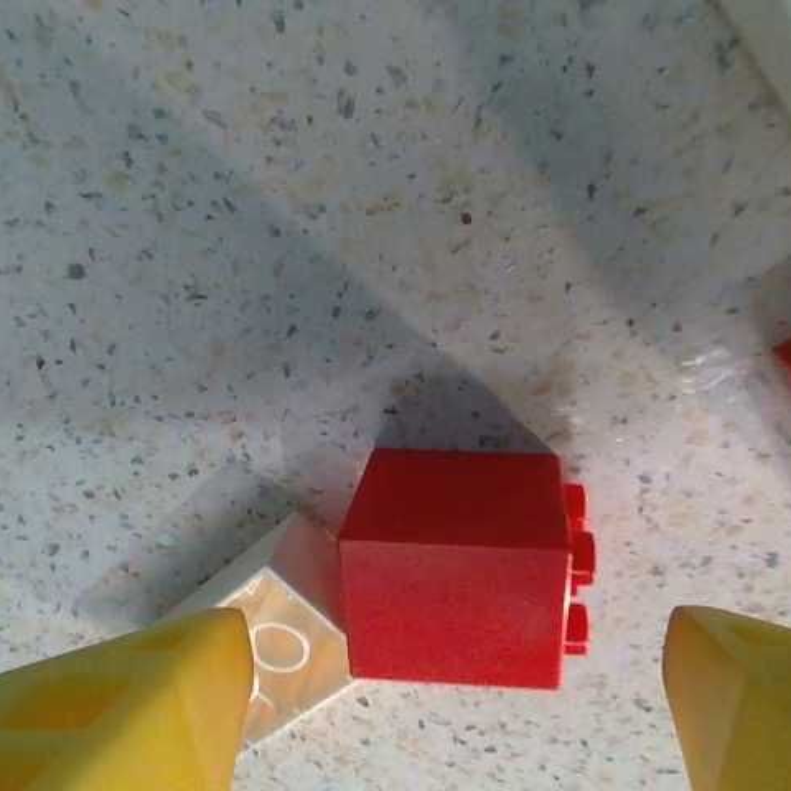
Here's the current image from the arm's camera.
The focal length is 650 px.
Query: Is pulling the small red block lego at column 454, row 569 to the right in the photo a way to move it away from the small cream lego at column 280, row 635?
Result: Yes
Query: If the small red block lego at column 454, row 569 tows the small cream lego at column 280, row 635 behind it, which way is the pair heading in the image, left or right?
Result: Right
